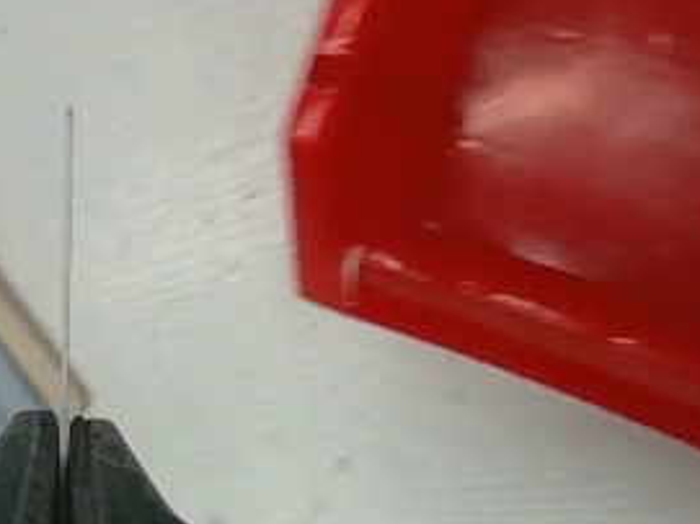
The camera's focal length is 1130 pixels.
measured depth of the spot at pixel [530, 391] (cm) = 31.2
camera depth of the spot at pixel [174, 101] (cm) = 33.5
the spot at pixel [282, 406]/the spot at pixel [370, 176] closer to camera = spot at pixel [370, 176]
